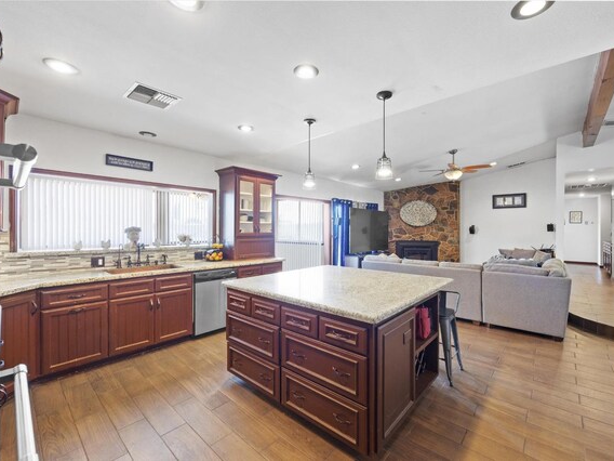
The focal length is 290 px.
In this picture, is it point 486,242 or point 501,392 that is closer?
point 501,392

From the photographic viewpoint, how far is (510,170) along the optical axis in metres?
6.92

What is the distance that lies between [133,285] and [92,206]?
107 cm

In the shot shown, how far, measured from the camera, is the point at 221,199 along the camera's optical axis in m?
4.38

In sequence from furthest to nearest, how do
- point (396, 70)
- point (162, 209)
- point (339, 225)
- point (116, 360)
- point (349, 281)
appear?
point (339, 225), point (162, 209), point (116, 360), point (349, 281), point (396, 70)

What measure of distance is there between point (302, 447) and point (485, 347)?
2.40 metres

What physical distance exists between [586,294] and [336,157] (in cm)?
491

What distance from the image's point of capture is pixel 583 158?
4.92 m

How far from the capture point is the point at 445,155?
533 centimetres

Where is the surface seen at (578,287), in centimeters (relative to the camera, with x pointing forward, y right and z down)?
(541, 527, 110)

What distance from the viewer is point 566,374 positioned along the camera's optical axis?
2515 mm

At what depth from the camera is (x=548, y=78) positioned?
280 cm

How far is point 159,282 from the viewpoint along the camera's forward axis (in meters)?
3.16

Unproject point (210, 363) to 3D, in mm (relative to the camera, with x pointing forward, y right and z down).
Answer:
(2881, -954, 1312)

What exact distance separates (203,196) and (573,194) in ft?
34.2

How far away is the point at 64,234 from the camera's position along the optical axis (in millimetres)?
3077

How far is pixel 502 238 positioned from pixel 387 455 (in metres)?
6.94

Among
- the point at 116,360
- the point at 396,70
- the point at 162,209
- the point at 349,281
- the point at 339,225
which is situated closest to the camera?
the point at 396,70

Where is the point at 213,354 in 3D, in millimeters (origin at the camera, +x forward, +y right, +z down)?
(3071, -983, 1308)

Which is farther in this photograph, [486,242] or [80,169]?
[486,242]

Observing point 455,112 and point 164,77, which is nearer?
point 164,77

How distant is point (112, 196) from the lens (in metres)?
3.42

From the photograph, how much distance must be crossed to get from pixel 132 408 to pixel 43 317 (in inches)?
44.8
